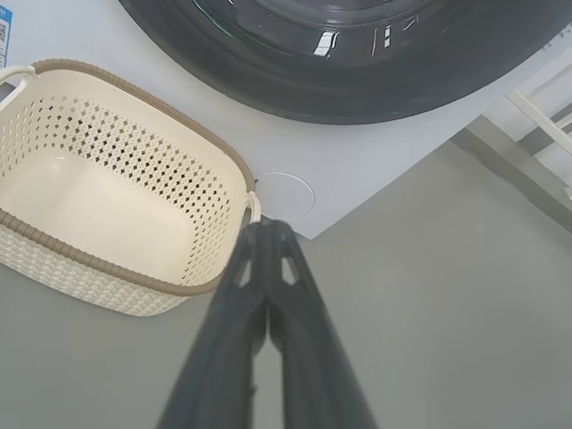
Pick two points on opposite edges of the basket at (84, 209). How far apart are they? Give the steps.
Real span ~ 23.3 cm
Edges: (45, 283), (148, 94)
Apparent span = sqrt((148 - 45)**2 + (283 - 94)**2) = 215 px
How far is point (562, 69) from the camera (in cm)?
128.0
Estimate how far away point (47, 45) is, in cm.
45.5
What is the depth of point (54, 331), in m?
0.398
